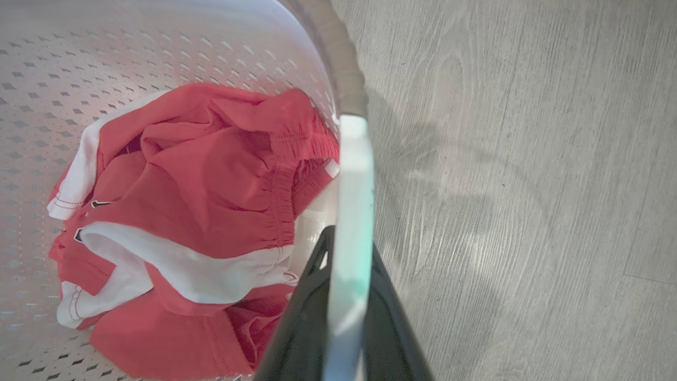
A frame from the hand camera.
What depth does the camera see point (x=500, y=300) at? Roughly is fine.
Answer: Roughly 0.32 m.
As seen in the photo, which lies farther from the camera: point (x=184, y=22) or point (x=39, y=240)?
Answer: Point (x=39, y=240).
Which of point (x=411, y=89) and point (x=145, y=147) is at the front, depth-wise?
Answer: Point (x=145, y=147).
